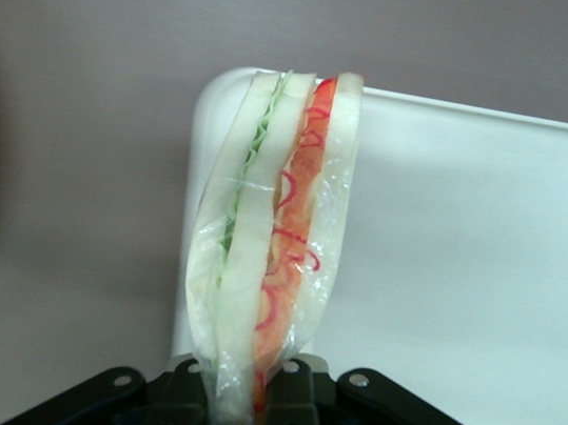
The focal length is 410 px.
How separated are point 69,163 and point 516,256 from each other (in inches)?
12.23

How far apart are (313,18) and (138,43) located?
106mm

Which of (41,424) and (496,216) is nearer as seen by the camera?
(41,424)

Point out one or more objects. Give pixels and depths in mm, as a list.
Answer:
- sandwich (273, 242): 126 mm

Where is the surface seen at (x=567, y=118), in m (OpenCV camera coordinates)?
(0.181, -0.060, 0.257)

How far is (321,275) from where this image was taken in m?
0.13

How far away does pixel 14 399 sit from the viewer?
1.059 feet

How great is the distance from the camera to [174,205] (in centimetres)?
27.6

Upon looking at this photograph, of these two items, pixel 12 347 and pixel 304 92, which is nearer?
pixel 304 92

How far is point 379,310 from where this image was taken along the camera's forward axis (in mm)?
299

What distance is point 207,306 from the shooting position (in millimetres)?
118

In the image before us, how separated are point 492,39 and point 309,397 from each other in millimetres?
238

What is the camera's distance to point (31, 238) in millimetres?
280

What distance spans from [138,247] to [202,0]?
0.17 m

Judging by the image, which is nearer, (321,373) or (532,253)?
(321,373)

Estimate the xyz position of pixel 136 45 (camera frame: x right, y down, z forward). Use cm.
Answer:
(-8.9, -10.1, 24.5)

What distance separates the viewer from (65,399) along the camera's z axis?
10.4 centimetres

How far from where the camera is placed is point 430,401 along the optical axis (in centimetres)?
32.4
